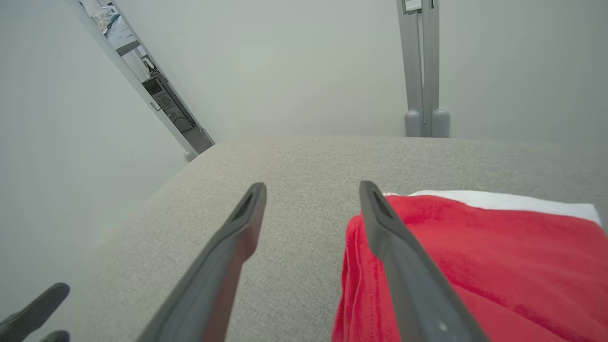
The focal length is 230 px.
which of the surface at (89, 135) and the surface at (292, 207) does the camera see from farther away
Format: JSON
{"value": "surface at (89, 135)"}
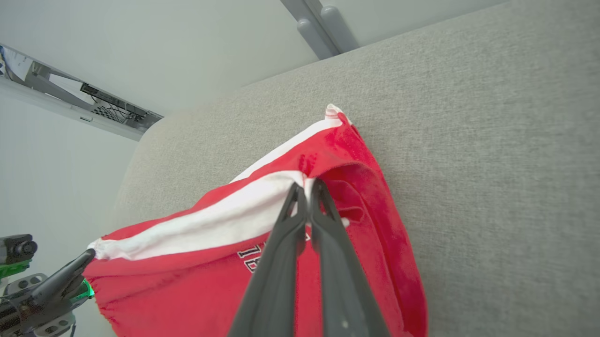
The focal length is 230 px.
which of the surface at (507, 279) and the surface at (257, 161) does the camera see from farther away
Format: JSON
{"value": "surface at (257, 161)"}
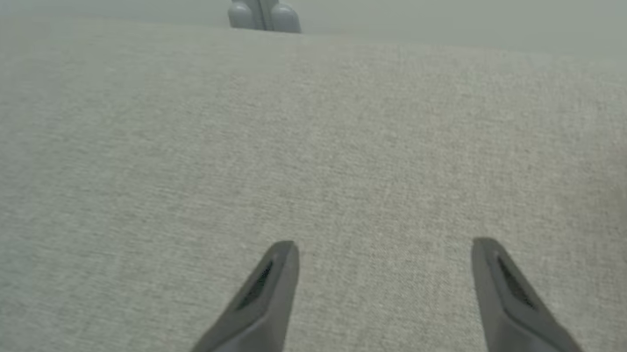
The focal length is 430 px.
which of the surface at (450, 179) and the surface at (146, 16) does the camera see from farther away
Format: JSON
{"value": "surface at (146, 16)"}
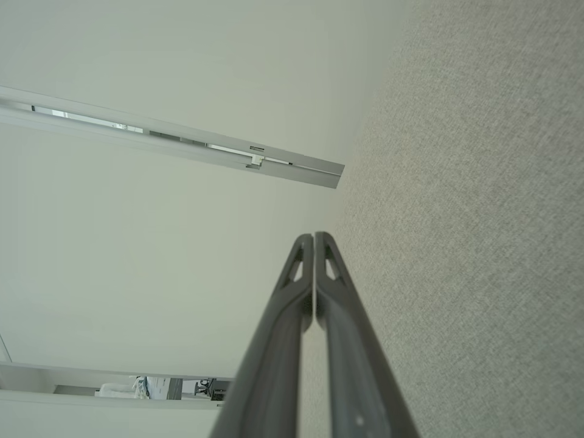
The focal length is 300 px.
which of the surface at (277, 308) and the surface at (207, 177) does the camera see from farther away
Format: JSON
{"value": "surface at (207, 177)"}
